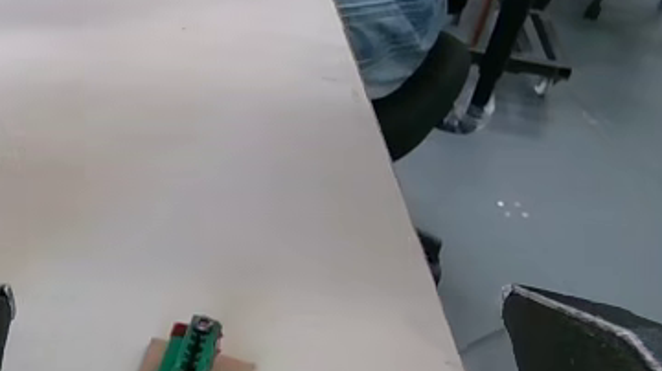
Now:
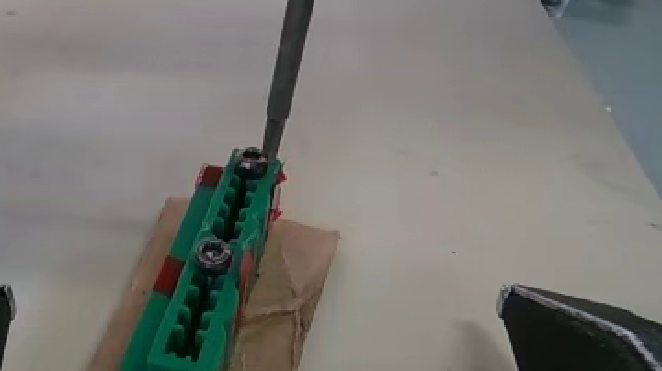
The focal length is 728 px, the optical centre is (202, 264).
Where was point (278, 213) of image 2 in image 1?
[218, 352]
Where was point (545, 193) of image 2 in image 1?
[384, 340]
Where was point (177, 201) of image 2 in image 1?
[158, 341]
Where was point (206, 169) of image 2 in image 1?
[177, 325]
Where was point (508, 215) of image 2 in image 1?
[360, 354]
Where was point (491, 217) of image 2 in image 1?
[349, 355]
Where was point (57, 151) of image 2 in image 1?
[79, 302]
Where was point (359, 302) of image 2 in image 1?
out of view
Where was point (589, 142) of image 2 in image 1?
[417, 305]
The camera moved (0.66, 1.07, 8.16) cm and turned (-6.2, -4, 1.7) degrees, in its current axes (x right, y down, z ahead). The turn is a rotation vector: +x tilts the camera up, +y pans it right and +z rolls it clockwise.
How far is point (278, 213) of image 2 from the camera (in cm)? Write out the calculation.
Same point in image 1: (218, 352)
Lens distortion: small
Corrected for the turn = (218, 352) rotated by (6.2, 4, -1.7) degrees = (270, 272)
Parallax in y = 272 - 213 = 59 px
Pixels from centre = 272 - 264 = 8 px
Depth = (focal length × move down - pixels from centre × move ahead) / parallax = (728 × 1.07 - 8 × 8.16) / 59 = (778.96 - 65.28) / 59 = 713.68 / 59 = 12.1 cm
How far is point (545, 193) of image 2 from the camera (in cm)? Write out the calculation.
Same point in image 1: (384, 340)
Lens distortion: small
Corrected for the turn = (384, 340) rotated by (6.2, 4, -1.7) degrees = (439, 255)
Parallax in x = 439 - 545 = -106 px
Pixels from centre = 439 - 202 = 237 px
Depth = (focal length × move right - pixels from centre × move ahead) / parallax = (728 × 0.66 - 237 × 8.16) / (-106) = (480.48 - 1933.92) / (-106) = -1453.44 / (-106) = 13.7 cm
